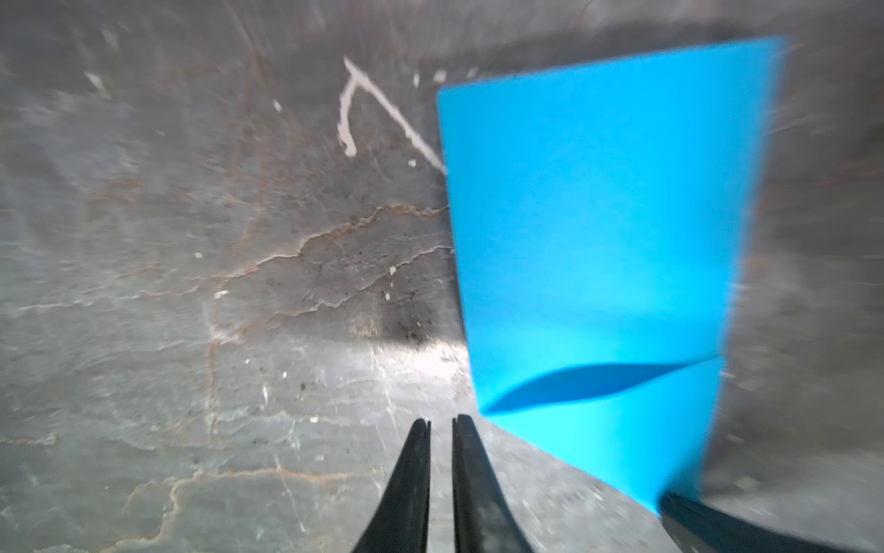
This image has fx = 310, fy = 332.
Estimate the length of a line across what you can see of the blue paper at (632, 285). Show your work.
True size: about 16.9 cm
Opposite edges: (608, 61), (657, 501)
Size in the image = sqrt((657 - 608)^2 + (501 - 61)^2) = 443 px
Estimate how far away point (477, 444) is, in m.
0.083
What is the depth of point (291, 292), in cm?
11.2
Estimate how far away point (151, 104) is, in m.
0.094
